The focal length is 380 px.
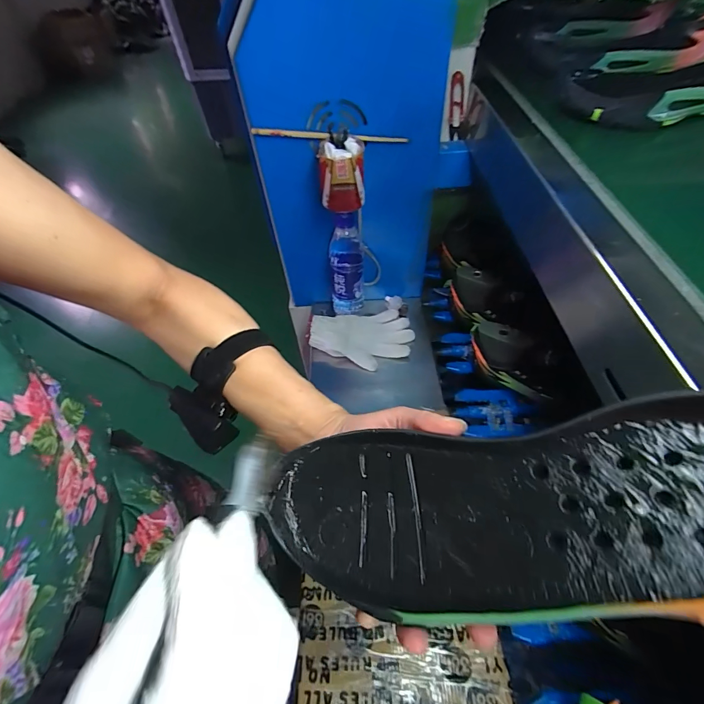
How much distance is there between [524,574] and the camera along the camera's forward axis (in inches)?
7.29

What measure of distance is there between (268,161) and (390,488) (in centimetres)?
56.4

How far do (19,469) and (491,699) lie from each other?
513 mm

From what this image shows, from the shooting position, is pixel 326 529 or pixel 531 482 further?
pixel 326 529

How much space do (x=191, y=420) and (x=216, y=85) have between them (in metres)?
2.71

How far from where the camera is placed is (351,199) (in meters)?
0.57

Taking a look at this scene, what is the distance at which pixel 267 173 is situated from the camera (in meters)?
0.64

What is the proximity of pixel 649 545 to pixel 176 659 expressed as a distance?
20.2 cm

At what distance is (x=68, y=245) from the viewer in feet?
0.79

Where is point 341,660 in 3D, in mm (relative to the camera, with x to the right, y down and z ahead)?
(-13, 362, 444)

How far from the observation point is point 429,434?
23.2 cm

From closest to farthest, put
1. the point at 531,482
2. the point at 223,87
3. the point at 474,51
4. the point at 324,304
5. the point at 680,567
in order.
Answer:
the point at 680,567
the point at 531,482
the point at 474,51
the point at 324,304
the point at 223,87

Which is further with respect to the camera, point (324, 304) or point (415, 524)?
point (324, 304)

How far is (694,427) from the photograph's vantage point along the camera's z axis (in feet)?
0.56

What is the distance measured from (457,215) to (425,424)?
59.2cm

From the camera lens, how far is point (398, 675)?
43.6cm

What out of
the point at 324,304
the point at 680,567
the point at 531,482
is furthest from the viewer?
the point at 324,304

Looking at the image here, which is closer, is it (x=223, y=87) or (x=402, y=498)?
(x=402, y=498)

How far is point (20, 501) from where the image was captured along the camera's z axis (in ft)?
0.53

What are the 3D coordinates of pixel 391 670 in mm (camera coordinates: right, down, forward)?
(46, 368, 438)

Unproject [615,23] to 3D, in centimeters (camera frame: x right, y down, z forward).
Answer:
(40.8, -51.0, 58.8)

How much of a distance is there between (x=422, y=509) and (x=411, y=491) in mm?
13

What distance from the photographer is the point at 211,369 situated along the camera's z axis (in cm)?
31.9
